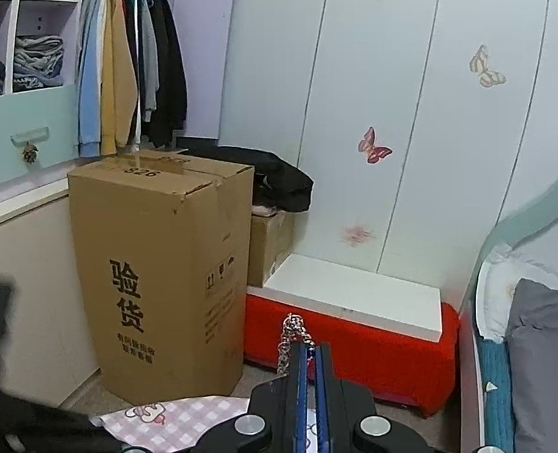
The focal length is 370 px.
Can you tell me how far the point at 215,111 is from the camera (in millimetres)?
1402

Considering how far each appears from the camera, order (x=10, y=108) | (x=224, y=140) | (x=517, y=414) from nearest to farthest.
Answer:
(x=517, y=414) → (x=10, y=108) → (x=224, y=140)

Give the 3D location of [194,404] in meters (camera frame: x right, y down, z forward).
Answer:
(-0.107, 0.217, 0.416)

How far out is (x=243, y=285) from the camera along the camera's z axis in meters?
1.167

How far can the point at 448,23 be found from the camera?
1054 millimetres

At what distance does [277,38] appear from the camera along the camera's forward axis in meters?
1.281

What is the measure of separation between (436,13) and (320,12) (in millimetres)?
408

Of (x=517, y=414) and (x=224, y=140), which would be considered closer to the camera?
(x=517, y=414)

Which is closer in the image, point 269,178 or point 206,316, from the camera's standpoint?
point 206,316

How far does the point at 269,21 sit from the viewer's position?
4.153 ft

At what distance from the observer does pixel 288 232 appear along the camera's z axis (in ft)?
4.700

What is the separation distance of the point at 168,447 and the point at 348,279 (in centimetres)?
109.5

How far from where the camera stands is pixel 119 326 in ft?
3.370

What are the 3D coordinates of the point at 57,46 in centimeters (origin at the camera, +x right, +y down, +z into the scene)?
(-68.8, -56.5, 90.7)

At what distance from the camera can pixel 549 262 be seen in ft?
3.789

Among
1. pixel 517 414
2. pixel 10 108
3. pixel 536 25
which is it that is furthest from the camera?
pixel 536 25

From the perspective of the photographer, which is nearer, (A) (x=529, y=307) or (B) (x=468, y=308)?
(A) (x=529, y=307)

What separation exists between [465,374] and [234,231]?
0.841m

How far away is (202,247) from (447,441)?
3.530 feet

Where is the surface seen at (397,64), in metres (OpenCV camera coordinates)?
(0.396, -0.571, 1.168)

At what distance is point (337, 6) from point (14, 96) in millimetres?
1079

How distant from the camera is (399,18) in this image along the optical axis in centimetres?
110.9

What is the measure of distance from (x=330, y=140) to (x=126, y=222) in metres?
0.796
